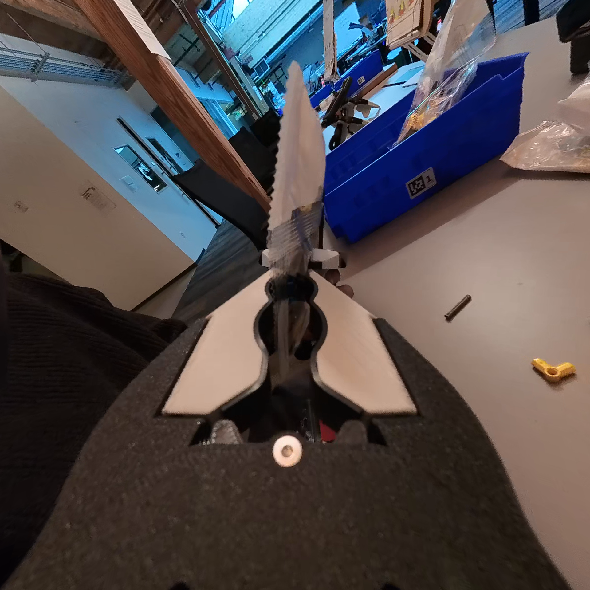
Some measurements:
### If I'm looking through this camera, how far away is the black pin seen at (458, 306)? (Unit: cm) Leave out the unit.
24.1

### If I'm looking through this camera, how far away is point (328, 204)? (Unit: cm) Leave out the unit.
37.4

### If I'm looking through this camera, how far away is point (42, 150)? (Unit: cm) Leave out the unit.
308.7

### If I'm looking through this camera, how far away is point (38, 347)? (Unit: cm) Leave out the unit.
26.0

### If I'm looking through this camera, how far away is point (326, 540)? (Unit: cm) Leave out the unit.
4.1

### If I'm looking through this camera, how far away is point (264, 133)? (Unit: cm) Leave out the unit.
390.9

